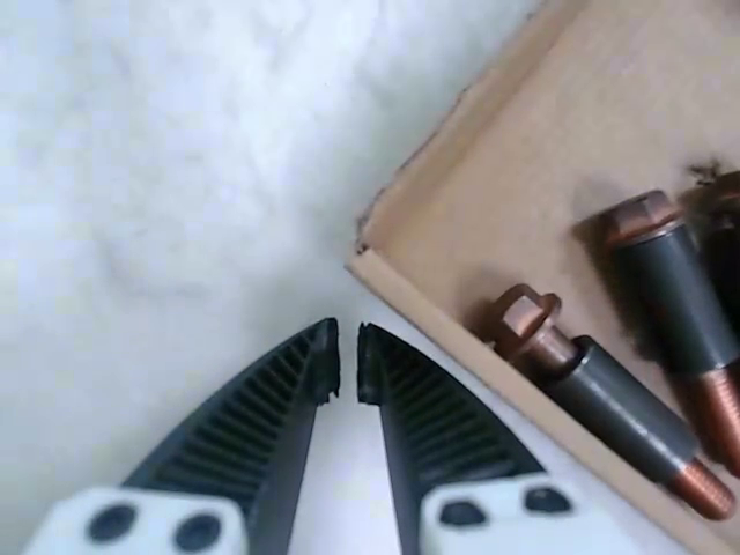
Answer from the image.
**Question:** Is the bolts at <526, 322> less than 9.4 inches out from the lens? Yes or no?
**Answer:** yes

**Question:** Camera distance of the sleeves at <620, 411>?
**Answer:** around 130 millimetres

